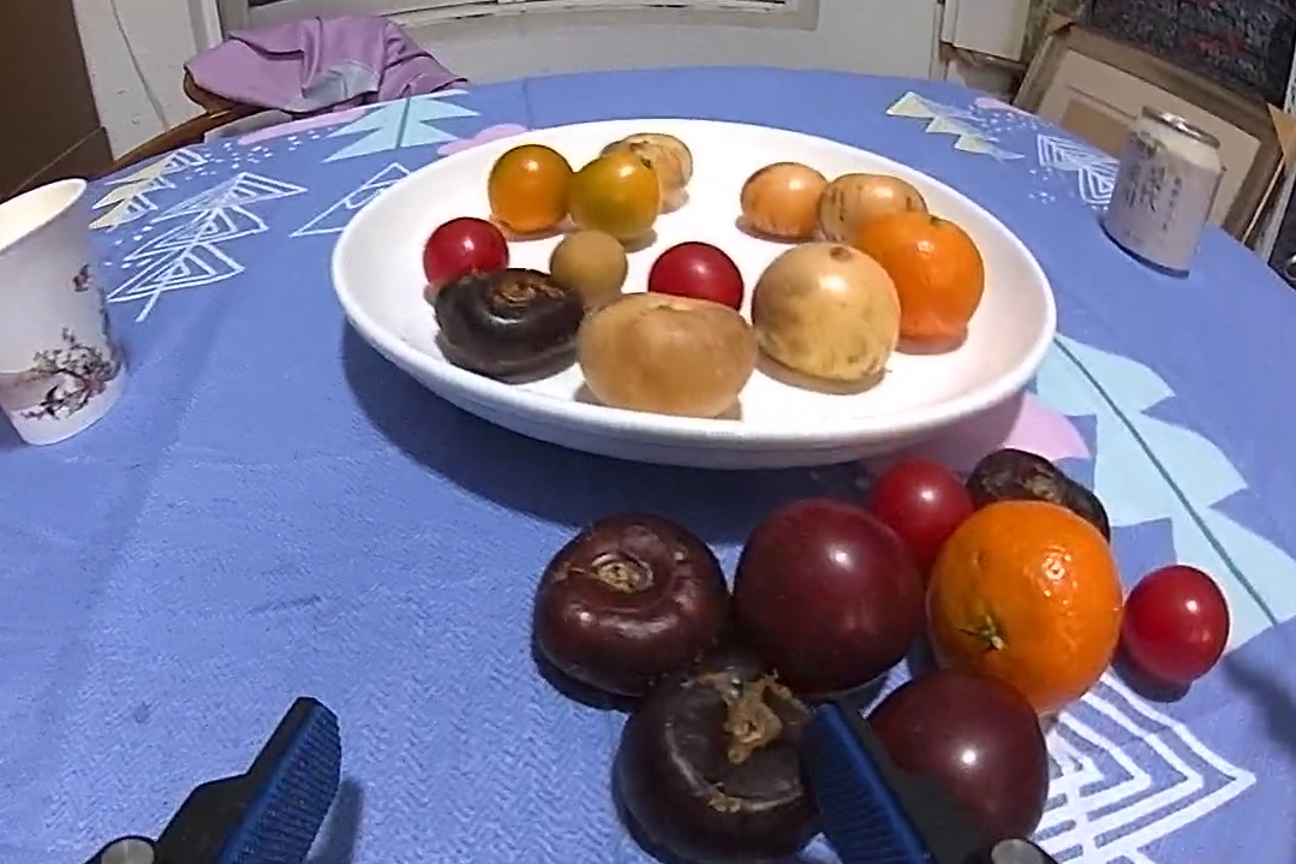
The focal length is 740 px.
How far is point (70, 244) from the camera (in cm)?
19.8
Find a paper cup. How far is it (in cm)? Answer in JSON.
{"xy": [18, 290], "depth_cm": 18.6}
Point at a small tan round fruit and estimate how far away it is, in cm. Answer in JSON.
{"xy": [645, 349], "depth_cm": 17.7}
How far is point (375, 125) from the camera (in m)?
0.455
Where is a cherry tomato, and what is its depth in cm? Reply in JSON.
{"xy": [1172, 615], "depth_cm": 13.2}
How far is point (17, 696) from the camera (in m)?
0.150
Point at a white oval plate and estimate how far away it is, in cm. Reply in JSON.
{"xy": [926, 381], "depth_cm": 21.4}
